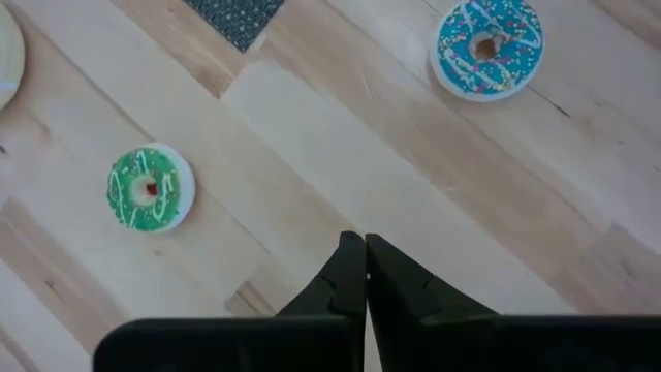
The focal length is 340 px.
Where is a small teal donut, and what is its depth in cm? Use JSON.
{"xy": [482, 81], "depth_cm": 14.7}
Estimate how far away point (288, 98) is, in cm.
18.1
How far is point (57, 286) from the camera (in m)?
0.212
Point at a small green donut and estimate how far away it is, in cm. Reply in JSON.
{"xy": [150, 195], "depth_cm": 18.4}
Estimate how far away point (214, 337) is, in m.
0.035
